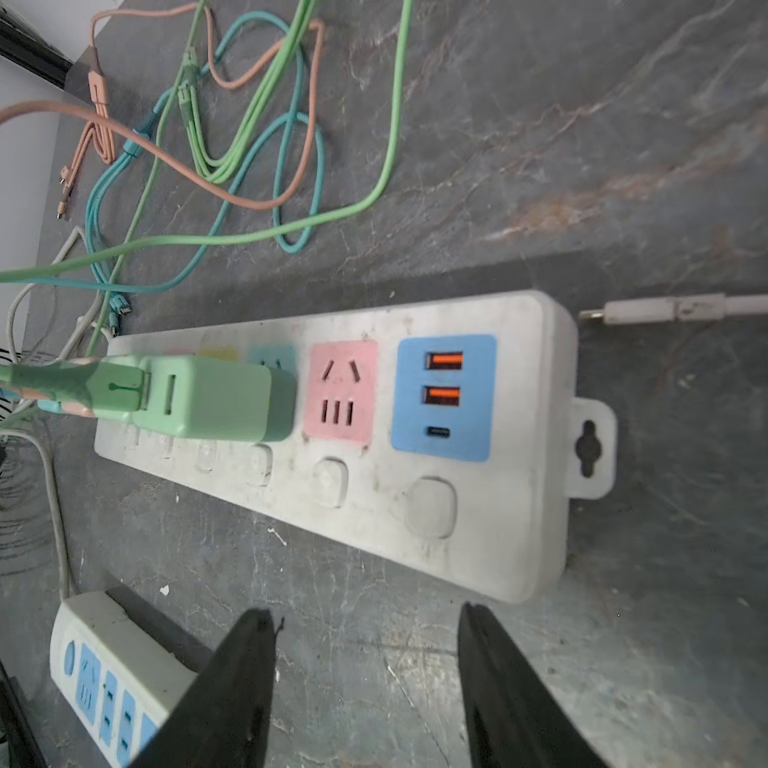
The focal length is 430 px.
(1) If the gripper slid straight sideways into the small white blue-socketed power strip at x=118, y=678, which side of the small white blue-socketed power strip at x=118, y=678, as the camera sees it, would not take the hit, left or right? Format: JSON
Solution: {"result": "left"}
(2) Consider two claims. First: the long white power strip at x=430, y=465 is farther from the lens than the small white blue-socketed power strip at x=118, y=678. Second: the small white blue-socketed power strip at x=118, y=678 is farther from the lens than the long white power strip at x=430, y=465. Which one is wrong, the first claim or the second claim? Format: JSON
Solution: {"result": "the first claim"}
(3) To push the small white blue-socketed power strip at x=118, y=678 away from the free pink socket, which side of the small white blue-socketed power strip at x=118, y=678 does my hand go on, left or right, from the camera's view? Format: JSON
Solution: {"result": "right"}
(4) If the free pink socket is ranked as less distant from the camera than the small white blue-socketed power strip at x=118, y=678, is that ranking correct or wrong? Format: JSON
Solution: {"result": "correct"}
(5) To crop the free pink socket out of the photo while keeping the small white blue-socketed power strip at x=118, y=678, which edge should you trim from: bottom or top? Format: JSON
Solution: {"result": "top"}
